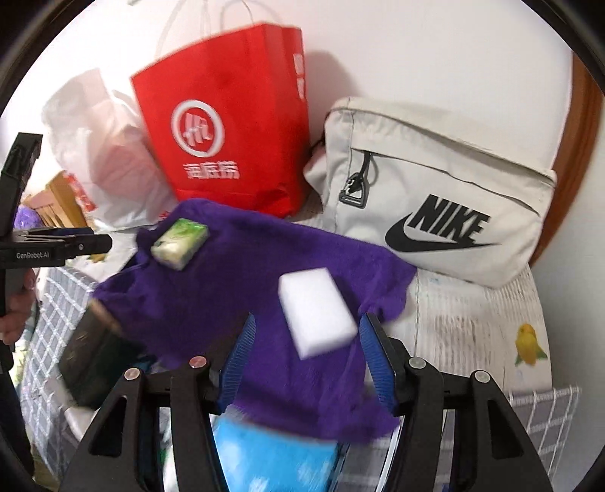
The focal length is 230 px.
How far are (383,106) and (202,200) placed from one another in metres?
0.29

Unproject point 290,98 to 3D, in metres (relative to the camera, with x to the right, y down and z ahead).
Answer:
(-0.020, -0.193, 0.236)

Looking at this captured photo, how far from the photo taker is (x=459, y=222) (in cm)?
21.2

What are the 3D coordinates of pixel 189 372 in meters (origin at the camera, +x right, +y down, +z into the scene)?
(-0.041, 0.040, 0.066)

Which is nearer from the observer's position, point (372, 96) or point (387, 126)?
point (387, 126)

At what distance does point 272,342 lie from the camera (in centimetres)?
21.9

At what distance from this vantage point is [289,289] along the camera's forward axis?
0.747 feet

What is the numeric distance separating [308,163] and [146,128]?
0.27 metres

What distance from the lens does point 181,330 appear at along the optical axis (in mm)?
229

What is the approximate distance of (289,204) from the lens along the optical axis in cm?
31.8

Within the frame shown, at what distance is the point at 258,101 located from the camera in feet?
0.68

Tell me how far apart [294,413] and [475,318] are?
0.23 m

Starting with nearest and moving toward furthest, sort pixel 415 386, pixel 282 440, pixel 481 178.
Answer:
pixel 415 386 < pixel 282 440 < pixel 481 178

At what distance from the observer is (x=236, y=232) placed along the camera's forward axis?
1.047 feet

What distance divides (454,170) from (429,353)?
0.642ft

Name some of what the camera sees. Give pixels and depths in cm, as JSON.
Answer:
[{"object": "blue pack", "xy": [272, 454], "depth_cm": 11.2}]

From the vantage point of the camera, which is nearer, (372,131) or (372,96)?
(372,131)

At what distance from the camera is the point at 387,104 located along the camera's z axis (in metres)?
0.21
